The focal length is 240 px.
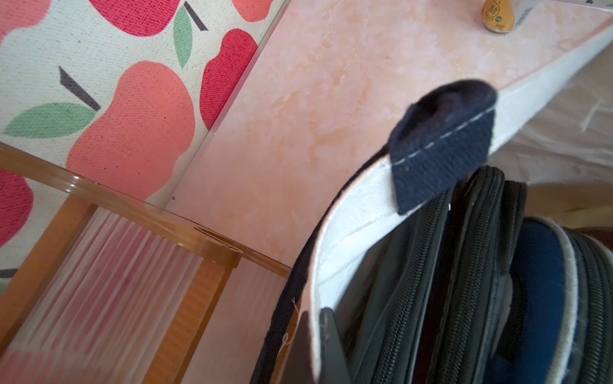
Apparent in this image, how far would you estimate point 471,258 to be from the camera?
112mm

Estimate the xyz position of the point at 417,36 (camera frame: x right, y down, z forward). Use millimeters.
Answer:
(184, -243, 387)

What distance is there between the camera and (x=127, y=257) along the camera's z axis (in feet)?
0.593

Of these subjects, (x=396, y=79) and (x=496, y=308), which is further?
(x=396, y=79)

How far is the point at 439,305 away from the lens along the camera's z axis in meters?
0.111

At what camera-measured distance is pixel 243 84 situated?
425 mm

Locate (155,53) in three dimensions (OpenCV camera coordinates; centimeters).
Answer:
(-18.7, -16.1, 29.7)

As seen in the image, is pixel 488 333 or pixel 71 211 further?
pixel 71 211

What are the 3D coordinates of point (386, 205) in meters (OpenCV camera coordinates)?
(0.029, 0.004, 0.085)

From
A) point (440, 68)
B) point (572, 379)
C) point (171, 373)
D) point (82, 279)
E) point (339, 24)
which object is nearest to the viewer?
point (572, 379)

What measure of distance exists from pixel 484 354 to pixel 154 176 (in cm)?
38.9

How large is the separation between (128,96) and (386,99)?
0.340 metres

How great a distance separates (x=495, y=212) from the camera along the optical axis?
117 millimetres

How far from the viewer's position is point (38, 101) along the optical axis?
21.6 cm

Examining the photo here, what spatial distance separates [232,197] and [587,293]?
33.1 cm

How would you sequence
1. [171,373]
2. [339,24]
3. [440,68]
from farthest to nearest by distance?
[339,24] → [440,68] → [171,373]

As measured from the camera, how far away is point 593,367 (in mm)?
91

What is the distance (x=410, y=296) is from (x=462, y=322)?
2.3 cm

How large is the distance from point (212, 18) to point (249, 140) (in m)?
0.176

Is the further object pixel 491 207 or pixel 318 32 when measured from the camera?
pixel 318 32

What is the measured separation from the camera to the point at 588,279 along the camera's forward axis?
0.338 ft

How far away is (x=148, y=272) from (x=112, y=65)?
0.223 metres

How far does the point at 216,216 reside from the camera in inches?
13.21
